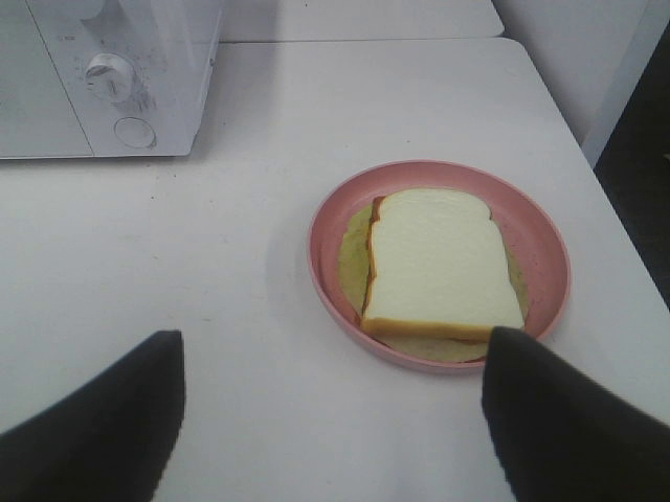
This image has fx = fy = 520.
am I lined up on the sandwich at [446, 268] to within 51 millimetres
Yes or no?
no

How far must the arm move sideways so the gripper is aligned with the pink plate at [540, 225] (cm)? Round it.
Estimate: 18 centimetres right.

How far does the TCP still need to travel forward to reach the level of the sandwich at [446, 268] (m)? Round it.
I'd say 0.24 metres.

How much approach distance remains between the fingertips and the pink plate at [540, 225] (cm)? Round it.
31 centimetres in the pointing direction.

